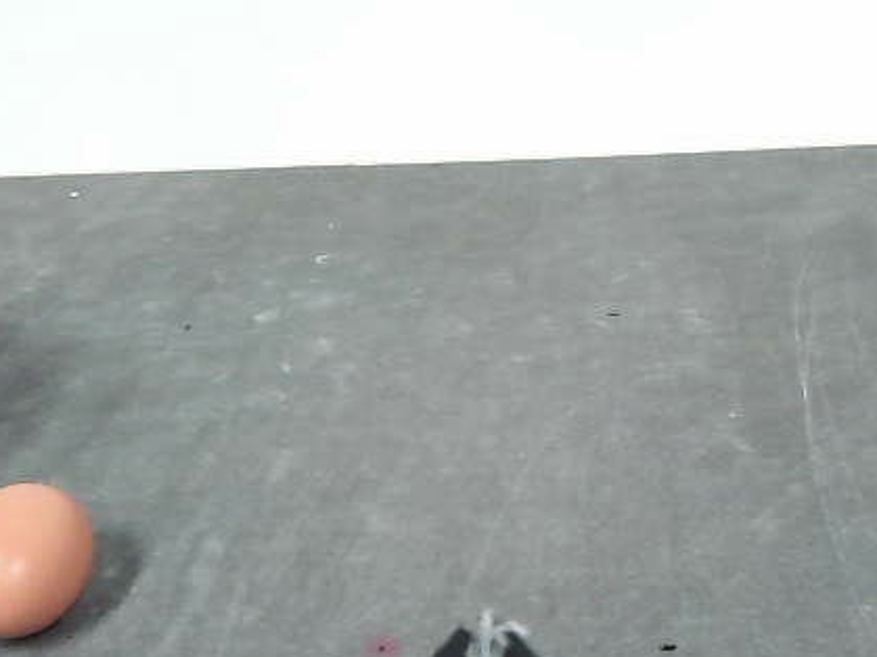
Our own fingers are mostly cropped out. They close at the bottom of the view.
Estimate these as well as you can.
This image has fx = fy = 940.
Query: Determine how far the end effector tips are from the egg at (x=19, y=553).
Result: 21.0 centimeters
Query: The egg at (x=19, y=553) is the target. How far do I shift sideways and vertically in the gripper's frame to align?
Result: left 14.3 centimeters; down 5.6 centimeters
